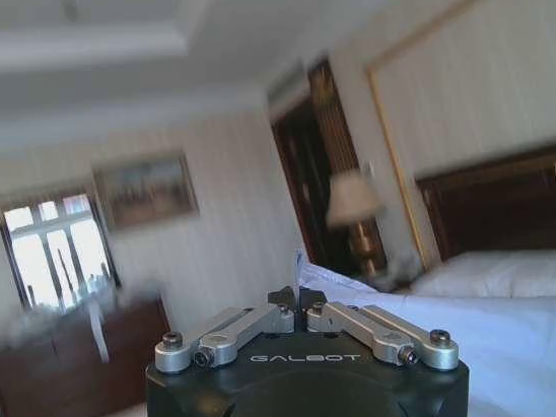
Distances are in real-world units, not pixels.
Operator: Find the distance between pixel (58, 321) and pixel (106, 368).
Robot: Approx. 0.47 m
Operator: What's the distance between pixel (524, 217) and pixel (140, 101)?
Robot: Approx. 3.11 m
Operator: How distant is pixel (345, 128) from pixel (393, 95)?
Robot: Approx. 0.55 m
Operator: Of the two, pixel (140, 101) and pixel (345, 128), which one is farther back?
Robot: Pixel (140, 101)
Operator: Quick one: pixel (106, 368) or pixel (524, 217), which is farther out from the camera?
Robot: Pixel (106, 368)
